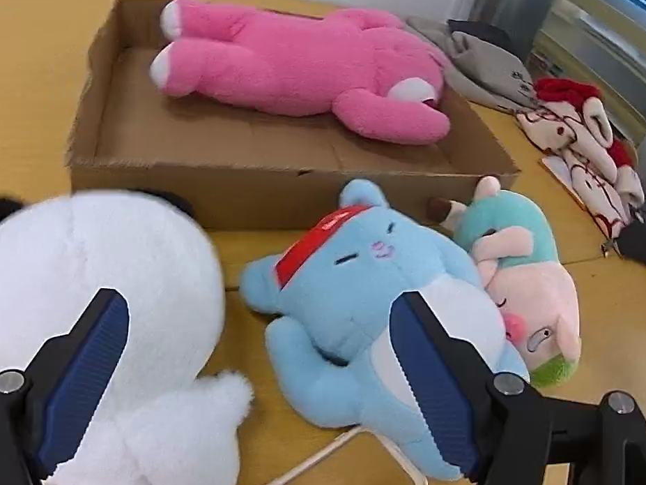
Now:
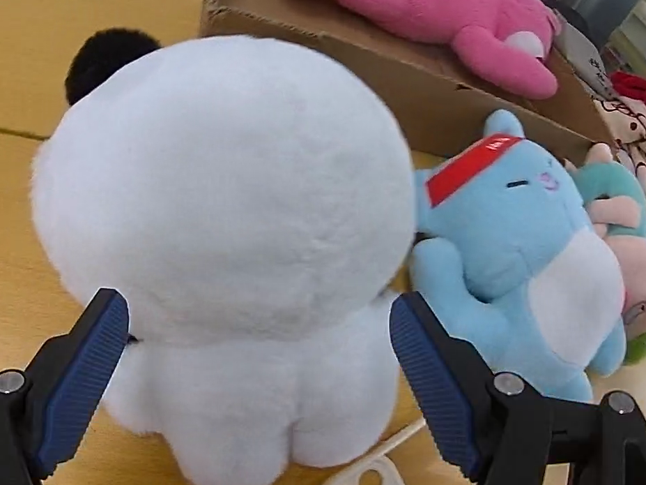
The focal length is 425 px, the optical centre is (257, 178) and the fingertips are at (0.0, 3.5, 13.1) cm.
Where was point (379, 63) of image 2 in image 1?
[213, 175]
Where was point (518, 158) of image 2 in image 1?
[350, 232]
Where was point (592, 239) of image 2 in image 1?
[453, 286]
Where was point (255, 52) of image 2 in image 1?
[59, 218]
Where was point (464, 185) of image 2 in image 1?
[300, 268]
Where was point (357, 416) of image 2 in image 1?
[197, 474]
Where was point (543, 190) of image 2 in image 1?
[374, 260]
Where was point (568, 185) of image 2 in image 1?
[416, 242]
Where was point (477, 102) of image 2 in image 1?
[326, 180]
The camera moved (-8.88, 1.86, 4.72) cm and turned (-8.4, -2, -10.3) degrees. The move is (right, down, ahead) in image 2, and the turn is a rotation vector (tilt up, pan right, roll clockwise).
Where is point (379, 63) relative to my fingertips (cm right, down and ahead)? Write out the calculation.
Same point in image 1: (213, 175)
Lens distortion: small
With the camera's turn undone = (213, 175) rotated by (8.4, 2, 10.3) degrees = (234, 106)
Disparity in x = 234 - 379 = -145 px
Pixels from centre = 234 - 257 = -23 px
Depth = (focal length · move right - pixels from centre · move ahead) / disparity = (425 · (-8.88) - (-23) · 4.72) / (-145) = (-3774 - (-108.56)) / (-145) = -3665.44 / (-145) = 25.3 cm
Right of the camera ≈ 7.7 cm
Down from the camera ≈ -7.2 cm
From the fingertips = (right, down, depth) - fingertips = (7.7, -7.2, 25.3) - (0.0, 3.5, 13.1) = (7.7, -10.7, 12.2) cm
Would closing now pinch that exact spot? no
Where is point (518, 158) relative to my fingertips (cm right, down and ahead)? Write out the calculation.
Same point in image 1: (350, 232)
Lens distortion: too large to triangulate
Depth by eye ≈ 21.1 cm
Right of the camera ≈ 15.0 cm
Down from the camera ≈ -1.2 cm
From the fingertips = (right, down, depth) - fingertips = (15.0, -1.2, 21.1) - (0.0, 3.5, 13.1) = (15.0, -4.7, 8.0) cm
Would closing now pinch that exact spot? no
